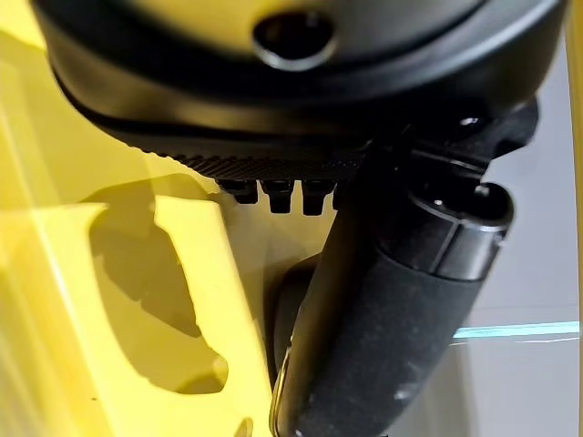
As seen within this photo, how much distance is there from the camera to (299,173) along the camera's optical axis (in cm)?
8.5

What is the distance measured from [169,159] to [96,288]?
6.2 centimetres

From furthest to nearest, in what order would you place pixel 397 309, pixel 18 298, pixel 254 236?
pixel 254 236 > pixel 18 298 > pixel 397 309

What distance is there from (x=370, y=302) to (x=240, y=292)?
110 millimetres

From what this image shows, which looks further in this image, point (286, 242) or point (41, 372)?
point (286, 242)

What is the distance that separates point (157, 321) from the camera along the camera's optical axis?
11.3 cm

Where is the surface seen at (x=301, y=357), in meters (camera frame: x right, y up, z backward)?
(-0.001, -0.039, -0.086)

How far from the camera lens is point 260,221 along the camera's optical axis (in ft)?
0.62

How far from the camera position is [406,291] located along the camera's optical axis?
0.06 meters

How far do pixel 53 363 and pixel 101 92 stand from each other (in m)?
0.10

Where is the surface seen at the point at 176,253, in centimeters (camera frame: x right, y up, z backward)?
(-5.7, -1.0, -12.4)

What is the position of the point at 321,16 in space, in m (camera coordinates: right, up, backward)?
(0.003, 0.035, -0.044)

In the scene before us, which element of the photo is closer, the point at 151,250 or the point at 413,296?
the point at 413,296

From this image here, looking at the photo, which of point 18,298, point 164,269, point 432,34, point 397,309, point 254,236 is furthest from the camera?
point 254,236

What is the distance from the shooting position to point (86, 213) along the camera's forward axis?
95 mm

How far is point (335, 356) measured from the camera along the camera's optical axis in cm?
7.6

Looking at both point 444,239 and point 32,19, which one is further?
point 32,19

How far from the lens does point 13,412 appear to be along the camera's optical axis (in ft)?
0.33

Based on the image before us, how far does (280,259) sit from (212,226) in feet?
0.23

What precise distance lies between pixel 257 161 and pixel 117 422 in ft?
0.34

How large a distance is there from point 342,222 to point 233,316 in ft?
0.36

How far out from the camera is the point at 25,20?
0.265 ft

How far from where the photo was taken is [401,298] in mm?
64
